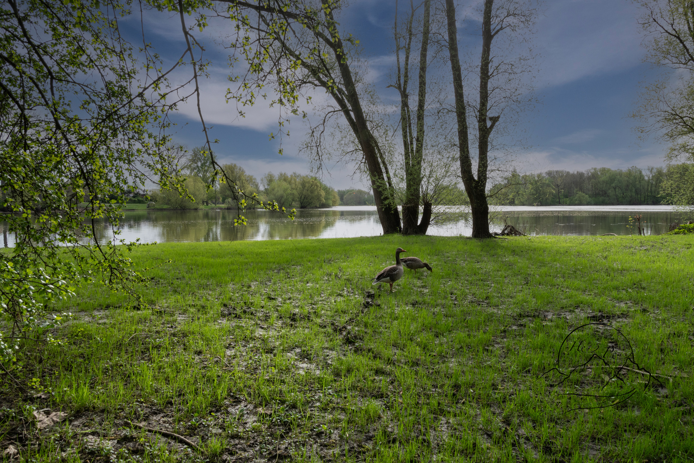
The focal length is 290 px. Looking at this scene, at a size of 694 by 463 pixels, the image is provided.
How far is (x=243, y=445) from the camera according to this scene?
2.57 m

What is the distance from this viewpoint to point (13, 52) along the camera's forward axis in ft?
13.2

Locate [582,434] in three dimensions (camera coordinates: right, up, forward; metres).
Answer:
(2.21, -1.91, 2.73)

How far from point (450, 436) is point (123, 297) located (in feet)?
23.6

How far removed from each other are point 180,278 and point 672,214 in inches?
2321

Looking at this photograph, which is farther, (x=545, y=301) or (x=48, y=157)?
(x=545, y=301)

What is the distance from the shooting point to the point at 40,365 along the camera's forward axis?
362 centimetres

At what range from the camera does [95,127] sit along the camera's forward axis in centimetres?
369

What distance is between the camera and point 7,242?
1781 cm

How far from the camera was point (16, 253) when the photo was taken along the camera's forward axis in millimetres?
2969

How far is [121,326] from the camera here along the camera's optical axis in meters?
4.89

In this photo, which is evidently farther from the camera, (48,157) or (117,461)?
(48,157)

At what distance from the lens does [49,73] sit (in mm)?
3791

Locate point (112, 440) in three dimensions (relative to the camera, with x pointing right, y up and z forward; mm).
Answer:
(-2052, -1831, 2541)

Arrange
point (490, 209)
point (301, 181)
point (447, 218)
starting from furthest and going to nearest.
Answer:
1. point (301, 181)
2. point (490, 209)
3. point (447, 218)

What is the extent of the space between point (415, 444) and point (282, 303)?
14.3 feet

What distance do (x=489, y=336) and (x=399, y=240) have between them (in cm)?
1147

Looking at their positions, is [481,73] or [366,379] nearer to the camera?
[366,379]

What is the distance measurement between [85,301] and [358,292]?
19.7 feet

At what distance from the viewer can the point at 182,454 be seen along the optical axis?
7.99 ft

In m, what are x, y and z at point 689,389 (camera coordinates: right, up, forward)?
(3.74, -1.73, 3.17)

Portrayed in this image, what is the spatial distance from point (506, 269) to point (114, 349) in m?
9.84

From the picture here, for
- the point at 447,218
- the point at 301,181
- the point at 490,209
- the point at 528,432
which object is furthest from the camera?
the point at 301,181
